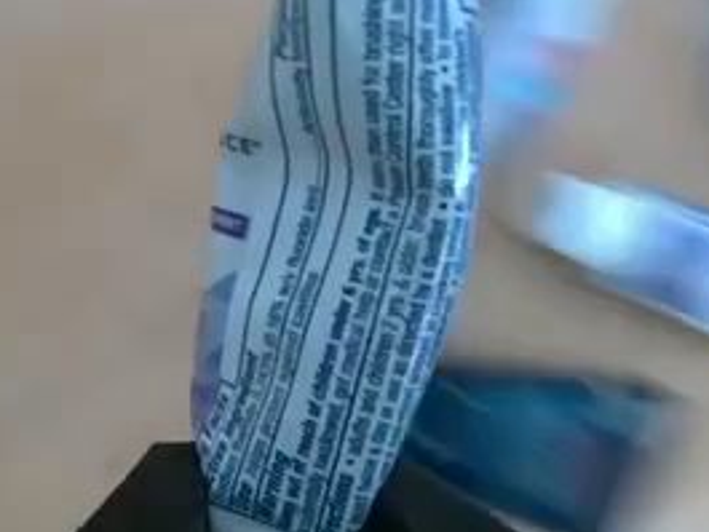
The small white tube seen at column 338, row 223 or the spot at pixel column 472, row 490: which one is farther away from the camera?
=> spot at pixel column 472, row 490
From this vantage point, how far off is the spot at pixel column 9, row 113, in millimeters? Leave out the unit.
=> 150
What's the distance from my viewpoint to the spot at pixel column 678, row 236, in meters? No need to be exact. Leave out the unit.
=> 0.21
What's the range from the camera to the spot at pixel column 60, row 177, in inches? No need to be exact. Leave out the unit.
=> 6
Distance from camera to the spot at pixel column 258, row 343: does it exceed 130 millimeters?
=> Nope
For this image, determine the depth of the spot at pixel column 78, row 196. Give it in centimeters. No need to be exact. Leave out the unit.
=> 16
